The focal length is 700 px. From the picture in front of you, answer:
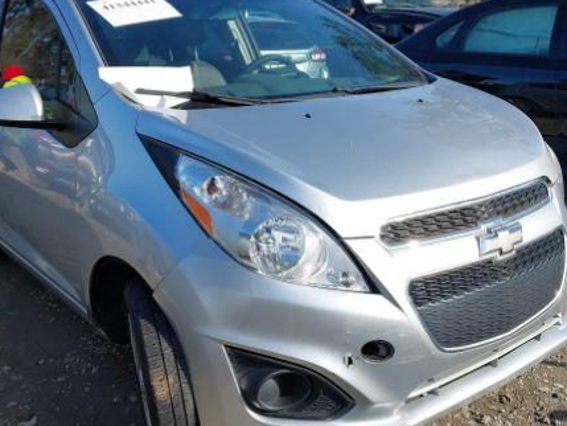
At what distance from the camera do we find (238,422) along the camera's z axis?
2.11 m

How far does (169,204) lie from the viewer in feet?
7.18

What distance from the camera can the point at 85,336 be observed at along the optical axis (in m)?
3.50

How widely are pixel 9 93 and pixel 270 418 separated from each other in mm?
1683

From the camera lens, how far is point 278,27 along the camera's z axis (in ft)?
11.0

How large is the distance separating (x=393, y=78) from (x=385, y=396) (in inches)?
64.7

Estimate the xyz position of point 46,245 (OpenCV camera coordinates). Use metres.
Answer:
(-1.02, 0.14, 3.07)

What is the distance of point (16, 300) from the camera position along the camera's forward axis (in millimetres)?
3962

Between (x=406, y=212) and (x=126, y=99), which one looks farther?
(x=126, y=99)

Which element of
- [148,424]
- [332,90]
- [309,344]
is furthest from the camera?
[332,90]

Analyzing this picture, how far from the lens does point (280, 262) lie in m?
2.03

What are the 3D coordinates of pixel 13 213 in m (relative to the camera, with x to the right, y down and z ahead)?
(-1.28, 0.00, 3.39)

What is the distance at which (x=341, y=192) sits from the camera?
2.07 meters

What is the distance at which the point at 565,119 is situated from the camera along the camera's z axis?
4.92m

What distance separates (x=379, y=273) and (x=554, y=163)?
42.3 inches

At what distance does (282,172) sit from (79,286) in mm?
1143

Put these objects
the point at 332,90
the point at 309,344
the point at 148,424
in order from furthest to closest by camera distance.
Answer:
the point at 332,90 > the point at 148,424 > the point at 309,344

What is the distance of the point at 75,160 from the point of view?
8.71ft

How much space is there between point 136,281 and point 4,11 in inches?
81.1

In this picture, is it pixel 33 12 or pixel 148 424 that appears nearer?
pixel 148 424

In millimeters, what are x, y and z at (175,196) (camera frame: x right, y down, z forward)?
(-335, -51, 2190)

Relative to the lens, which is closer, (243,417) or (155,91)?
(243,417)

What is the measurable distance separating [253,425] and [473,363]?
0.73 metres
